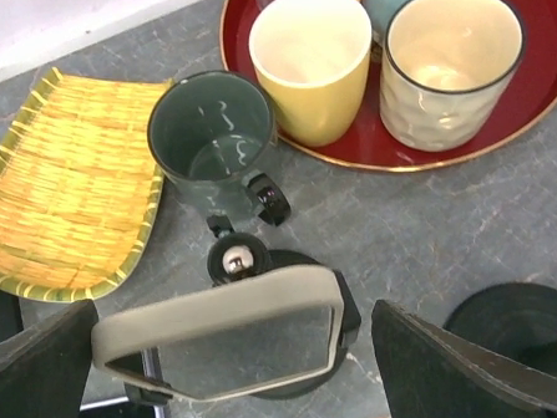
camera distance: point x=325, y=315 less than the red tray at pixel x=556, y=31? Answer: yes
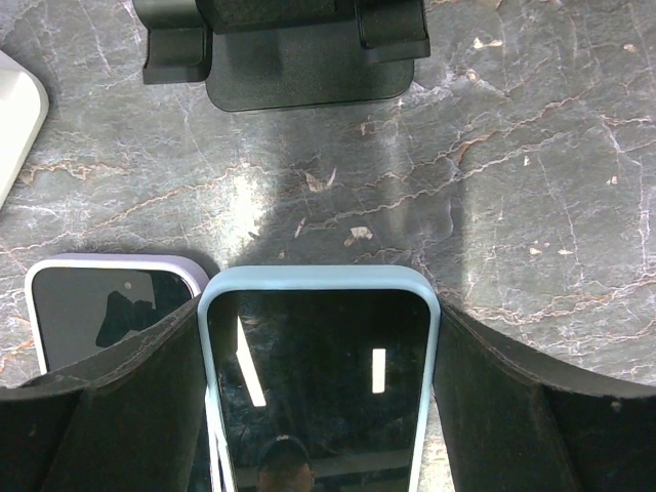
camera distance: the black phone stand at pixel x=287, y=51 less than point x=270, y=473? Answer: yes
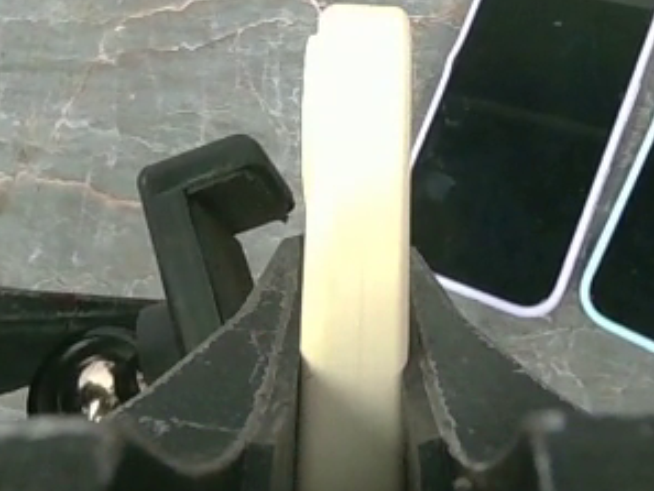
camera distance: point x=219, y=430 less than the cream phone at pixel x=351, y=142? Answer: yes
